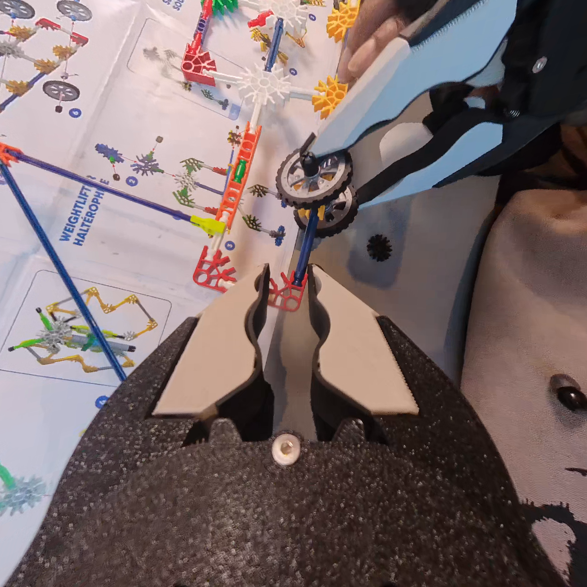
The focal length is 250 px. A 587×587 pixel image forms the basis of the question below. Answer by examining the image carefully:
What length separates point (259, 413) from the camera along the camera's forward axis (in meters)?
0.161

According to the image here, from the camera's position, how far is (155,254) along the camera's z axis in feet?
0.508

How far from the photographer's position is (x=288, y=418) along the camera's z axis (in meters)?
0.169

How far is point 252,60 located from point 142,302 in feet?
0.657

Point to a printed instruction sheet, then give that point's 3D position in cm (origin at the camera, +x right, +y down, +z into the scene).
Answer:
(111, 222), at (-11.0, -4.3, 14.9)

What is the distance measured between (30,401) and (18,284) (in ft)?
0.203

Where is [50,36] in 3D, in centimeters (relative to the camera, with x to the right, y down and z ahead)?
(-14.8, -15.7, 15.0)

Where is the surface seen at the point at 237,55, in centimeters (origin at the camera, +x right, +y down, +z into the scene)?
(-4.3, -18.2, 18.8)

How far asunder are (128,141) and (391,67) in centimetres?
15.6

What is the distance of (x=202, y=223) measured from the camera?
0.498 ft

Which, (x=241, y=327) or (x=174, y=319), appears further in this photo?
(x=174, y=319)

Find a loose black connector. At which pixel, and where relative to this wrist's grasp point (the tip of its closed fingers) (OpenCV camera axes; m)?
[379,247], offset (0.073, -0.024, 0.055)

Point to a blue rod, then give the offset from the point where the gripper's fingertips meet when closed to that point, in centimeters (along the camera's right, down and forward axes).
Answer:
(304,244), offset (0.6, -1.5, -0.7)

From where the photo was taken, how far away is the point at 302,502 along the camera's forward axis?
4.5 centimetres

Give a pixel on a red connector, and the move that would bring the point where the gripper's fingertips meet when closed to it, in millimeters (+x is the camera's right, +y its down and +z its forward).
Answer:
[287, 293], offset (-4, 15, 0)

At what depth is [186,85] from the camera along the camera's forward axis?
174 millimetres

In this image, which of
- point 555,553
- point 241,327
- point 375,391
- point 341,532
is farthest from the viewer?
point 555,553

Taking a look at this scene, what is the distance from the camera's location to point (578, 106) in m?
0.129

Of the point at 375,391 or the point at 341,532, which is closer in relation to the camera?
the point at 341,532

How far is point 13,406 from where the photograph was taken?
0.125 meters

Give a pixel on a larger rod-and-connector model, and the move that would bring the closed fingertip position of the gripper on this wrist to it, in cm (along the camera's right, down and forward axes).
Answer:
(241, 178), offset (-3.2, -5.7, 0.1)
